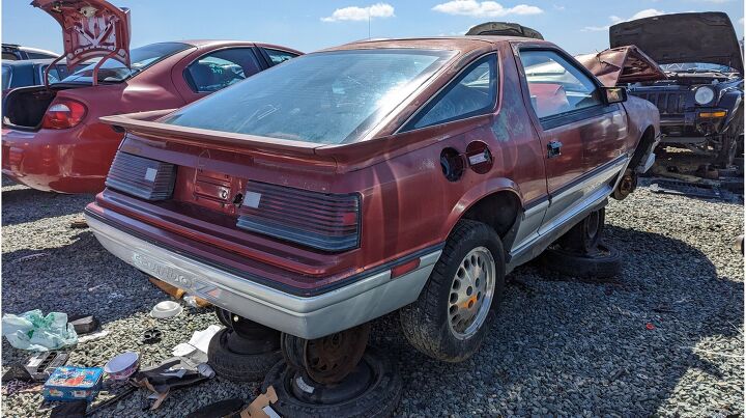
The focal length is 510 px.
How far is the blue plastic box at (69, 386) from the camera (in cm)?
237.1
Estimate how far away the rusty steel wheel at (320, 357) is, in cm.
217.6
